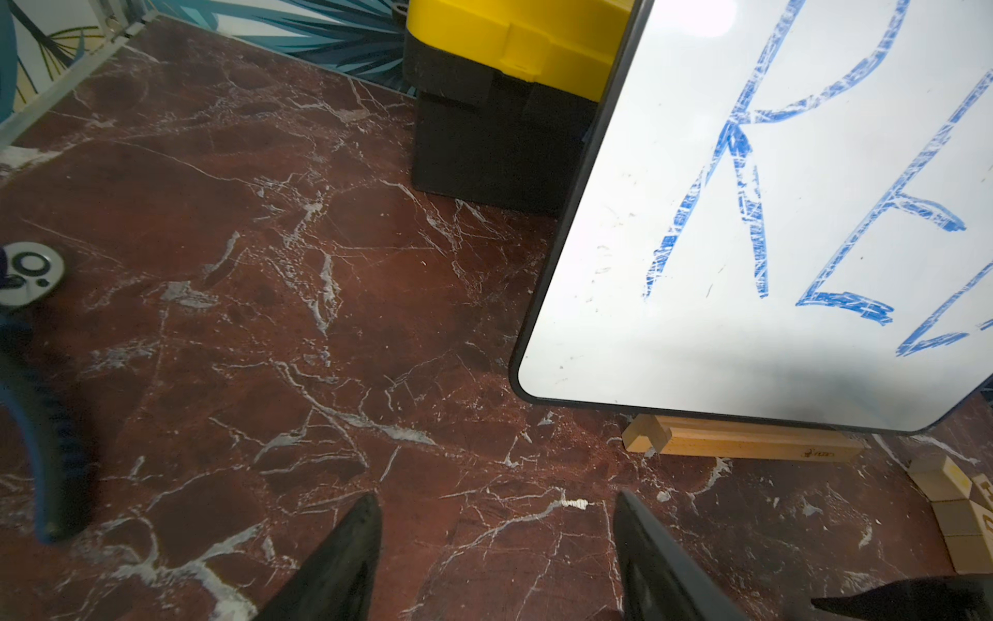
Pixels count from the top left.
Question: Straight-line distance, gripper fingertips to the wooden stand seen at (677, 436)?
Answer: 17.9 centimeters

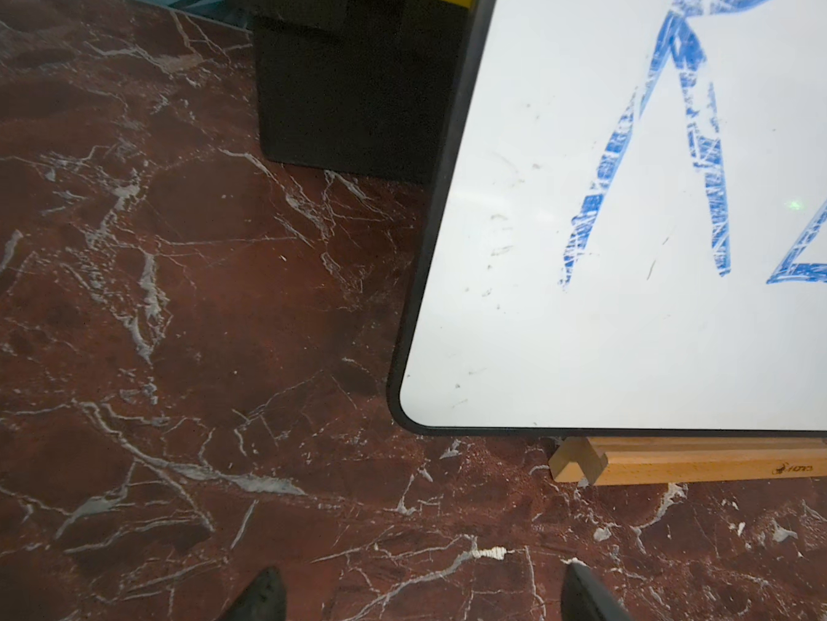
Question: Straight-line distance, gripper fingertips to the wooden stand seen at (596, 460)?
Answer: 15.0 centimeters

